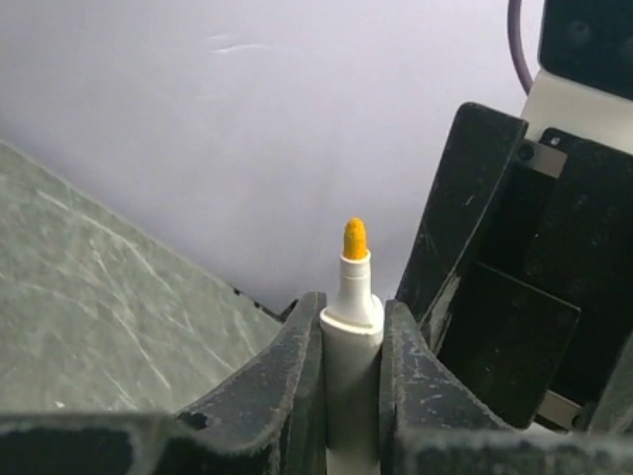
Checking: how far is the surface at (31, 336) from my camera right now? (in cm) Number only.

45.6

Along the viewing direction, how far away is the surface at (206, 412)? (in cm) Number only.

8.0

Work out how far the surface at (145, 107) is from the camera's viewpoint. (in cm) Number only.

65.7

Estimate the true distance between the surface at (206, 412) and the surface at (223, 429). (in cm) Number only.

0.8

